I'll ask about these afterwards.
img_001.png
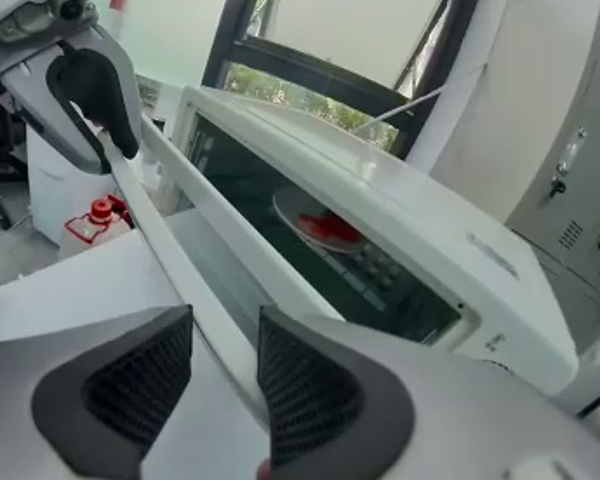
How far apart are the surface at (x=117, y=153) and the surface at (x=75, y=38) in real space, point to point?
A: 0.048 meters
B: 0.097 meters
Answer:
B
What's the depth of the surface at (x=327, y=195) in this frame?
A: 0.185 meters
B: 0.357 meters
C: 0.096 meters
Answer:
A
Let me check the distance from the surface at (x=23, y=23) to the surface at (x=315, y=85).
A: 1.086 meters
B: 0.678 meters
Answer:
A
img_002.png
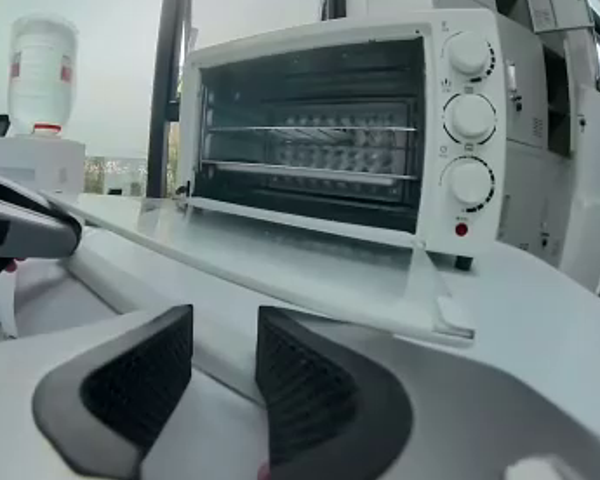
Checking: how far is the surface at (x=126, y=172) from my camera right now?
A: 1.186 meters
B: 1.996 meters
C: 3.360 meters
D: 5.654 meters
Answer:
A
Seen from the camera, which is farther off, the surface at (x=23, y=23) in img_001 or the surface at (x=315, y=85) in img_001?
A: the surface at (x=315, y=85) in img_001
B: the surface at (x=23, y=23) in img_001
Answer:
A
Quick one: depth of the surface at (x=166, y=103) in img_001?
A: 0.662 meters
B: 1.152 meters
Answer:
B
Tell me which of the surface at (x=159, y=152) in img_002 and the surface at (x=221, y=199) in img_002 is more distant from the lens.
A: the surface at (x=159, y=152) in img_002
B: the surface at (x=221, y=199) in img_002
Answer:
A
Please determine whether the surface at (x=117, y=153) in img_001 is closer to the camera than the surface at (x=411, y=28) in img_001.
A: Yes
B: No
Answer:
A
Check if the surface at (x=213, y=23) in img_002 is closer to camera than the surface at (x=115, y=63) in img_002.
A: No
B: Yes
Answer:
A
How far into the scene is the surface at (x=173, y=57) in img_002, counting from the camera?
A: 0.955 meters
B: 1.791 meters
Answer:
A
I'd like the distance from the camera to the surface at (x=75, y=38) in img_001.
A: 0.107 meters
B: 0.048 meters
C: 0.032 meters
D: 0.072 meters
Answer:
A
